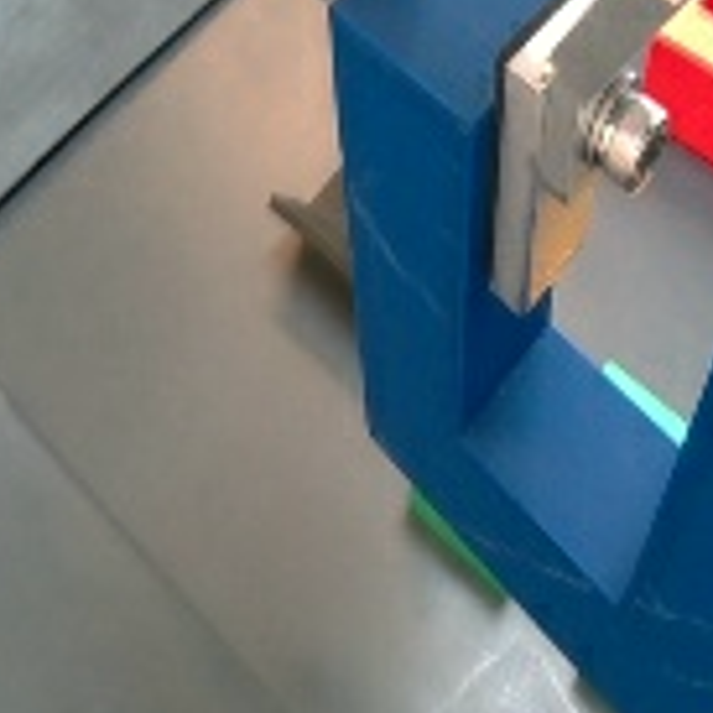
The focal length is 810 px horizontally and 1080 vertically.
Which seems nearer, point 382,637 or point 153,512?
point 382,637

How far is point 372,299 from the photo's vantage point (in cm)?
16.4

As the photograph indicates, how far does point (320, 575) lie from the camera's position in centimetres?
39.8

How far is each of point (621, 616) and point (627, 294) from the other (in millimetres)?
329

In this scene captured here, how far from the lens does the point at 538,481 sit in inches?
6.30

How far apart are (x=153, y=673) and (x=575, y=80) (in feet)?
0.973

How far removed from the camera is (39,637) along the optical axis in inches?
13.16

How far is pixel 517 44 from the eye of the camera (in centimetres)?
11.1

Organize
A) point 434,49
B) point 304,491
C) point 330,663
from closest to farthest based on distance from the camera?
point 434,49 → point 330,663 → point 304,491

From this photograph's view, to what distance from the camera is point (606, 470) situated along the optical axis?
0.159m

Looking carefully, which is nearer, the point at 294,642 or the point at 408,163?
the point at 408,163

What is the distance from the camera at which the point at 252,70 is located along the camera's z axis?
54.1 cm

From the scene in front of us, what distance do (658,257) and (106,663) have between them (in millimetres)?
335

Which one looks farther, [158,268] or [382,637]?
[158,268]

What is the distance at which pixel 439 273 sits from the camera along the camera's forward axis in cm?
13.9

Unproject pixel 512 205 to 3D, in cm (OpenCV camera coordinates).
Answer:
(2.4, -1.7, 12.3)

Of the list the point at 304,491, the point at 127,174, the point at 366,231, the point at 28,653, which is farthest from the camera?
the point at 127,174

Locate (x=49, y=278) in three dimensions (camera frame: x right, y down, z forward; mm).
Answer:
(-177, -34, 481)

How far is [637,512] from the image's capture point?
0.155 m

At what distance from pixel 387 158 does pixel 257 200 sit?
1.217 ft

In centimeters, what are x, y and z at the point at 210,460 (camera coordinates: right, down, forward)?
(-7.5, 4.0, 42.8)

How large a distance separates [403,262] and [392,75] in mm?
32

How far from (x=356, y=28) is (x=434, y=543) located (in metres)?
0.300
